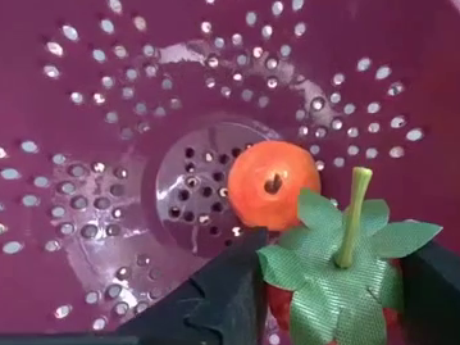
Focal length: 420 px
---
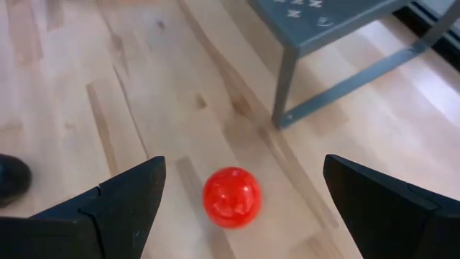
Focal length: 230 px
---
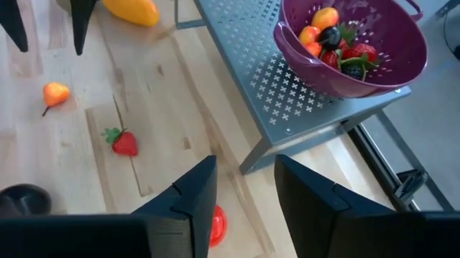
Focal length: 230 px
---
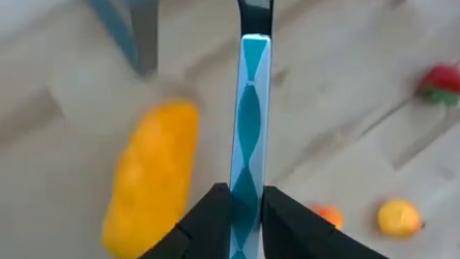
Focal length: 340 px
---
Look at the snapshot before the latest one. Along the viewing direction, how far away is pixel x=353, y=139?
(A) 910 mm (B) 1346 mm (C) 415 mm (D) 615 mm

C

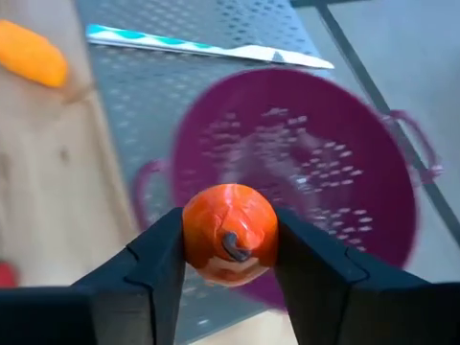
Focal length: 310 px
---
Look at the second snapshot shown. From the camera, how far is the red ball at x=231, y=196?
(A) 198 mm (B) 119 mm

A

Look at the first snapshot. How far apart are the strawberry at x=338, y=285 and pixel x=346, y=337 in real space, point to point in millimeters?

11 mm

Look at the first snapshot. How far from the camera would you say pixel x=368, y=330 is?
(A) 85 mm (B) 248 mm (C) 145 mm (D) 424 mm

A

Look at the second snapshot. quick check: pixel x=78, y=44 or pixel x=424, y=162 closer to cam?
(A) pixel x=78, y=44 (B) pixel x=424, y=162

B

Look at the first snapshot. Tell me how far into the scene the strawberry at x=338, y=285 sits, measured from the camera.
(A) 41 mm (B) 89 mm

B

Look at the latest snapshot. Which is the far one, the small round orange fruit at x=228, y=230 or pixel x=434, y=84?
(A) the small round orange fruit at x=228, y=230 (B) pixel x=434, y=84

B

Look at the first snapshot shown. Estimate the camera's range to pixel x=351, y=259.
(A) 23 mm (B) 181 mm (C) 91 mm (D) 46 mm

C

